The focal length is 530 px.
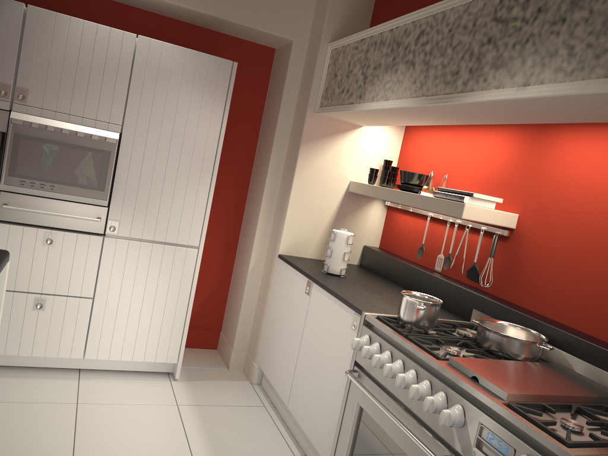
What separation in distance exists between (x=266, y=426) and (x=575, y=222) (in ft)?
7.19

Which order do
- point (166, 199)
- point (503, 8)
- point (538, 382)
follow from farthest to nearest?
point (166, 199) → point (503, 8) → point (538, 382)

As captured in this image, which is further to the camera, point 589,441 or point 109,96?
point 109,96

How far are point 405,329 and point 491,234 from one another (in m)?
0.92

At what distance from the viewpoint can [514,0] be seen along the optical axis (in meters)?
2.09

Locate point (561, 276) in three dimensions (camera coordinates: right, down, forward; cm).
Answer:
(127, 25, 259)

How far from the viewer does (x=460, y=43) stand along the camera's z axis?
93.3 inches

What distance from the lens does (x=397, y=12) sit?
3514mm

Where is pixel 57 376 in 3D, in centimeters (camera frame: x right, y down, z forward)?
(-163, 100, 348)

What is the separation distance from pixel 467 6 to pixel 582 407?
5.65 ft

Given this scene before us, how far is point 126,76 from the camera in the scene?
330 cm

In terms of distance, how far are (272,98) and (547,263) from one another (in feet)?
8.13

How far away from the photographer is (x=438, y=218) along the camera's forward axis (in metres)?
3.56

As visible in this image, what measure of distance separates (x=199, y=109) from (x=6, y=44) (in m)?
1.15

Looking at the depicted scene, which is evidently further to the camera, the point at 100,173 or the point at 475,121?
the point at 100,173

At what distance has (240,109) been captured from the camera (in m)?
4.33

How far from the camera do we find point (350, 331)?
277 cm

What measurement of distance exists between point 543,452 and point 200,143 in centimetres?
270

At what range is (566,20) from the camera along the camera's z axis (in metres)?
1.83

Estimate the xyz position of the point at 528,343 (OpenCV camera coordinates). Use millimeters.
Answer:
(968, 511, 2268)

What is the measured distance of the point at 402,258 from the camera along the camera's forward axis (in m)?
3.79

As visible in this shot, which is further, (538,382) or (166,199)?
(166,199)

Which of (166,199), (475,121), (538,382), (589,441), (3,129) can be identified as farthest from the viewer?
(166,199)
